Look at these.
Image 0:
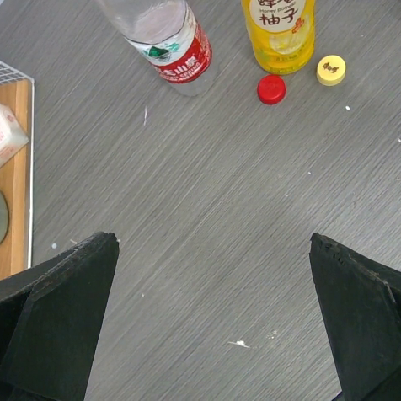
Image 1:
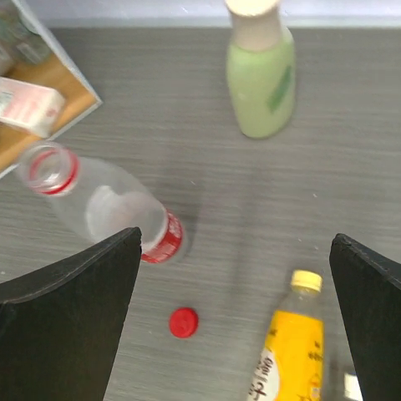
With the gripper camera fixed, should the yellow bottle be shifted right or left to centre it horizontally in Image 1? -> Left.
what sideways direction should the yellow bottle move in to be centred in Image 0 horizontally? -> Left.
